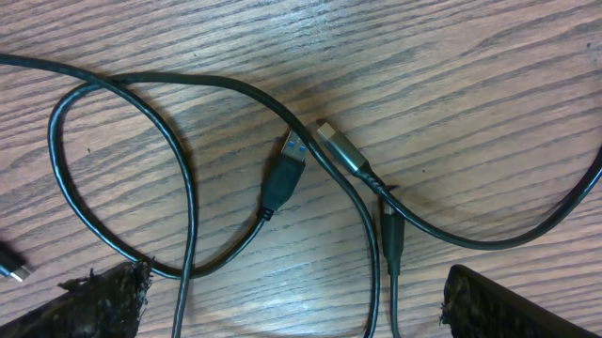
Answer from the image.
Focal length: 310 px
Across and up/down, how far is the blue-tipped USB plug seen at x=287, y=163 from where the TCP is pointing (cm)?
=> 0.6 centimetres left, 1.1 centimetres up
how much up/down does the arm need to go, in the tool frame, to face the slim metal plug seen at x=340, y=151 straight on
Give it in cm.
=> 1.7 centimetres up
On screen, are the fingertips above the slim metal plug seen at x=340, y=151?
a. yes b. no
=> b
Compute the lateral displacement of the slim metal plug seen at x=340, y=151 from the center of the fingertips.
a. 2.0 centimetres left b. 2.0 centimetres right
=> b
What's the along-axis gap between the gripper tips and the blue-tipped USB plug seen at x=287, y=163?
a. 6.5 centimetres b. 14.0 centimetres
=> a
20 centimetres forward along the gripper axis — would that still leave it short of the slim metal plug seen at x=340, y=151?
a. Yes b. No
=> b
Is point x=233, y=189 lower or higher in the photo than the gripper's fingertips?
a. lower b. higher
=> b
